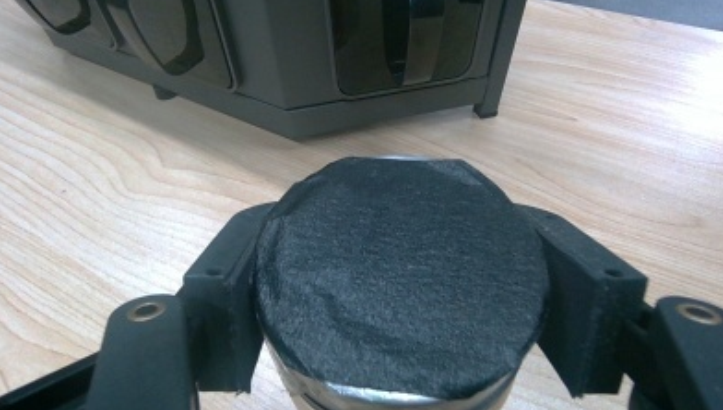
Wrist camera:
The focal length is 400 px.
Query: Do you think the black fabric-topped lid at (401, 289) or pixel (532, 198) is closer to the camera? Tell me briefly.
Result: Looks like the black fabric-topped lid at (401, 289).
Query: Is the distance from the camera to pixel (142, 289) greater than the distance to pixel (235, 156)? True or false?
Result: false
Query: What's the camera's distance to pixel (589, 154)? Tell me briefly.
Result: Roughly 28.5 cm from the viewpoint.
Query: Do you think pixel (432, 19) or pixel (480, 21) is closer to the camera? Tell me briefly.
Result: Pixel (432, 19), by the look of it.
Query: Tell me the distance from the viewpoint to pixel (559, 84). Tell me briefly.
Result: Close to 34.2 cm.
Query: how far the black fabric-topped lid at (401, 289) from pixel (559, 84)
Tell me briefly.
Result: About 33.6 cm, straight-line.
